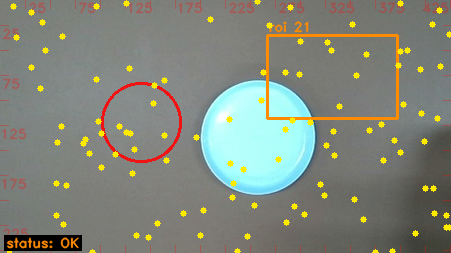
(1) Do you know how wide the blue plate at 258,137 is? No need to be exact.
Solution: My estimate is 0.19 m.
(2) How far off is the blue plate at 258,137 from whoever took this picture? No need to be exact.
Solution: The camera is 0.62 m from the blue plate at 258,137.
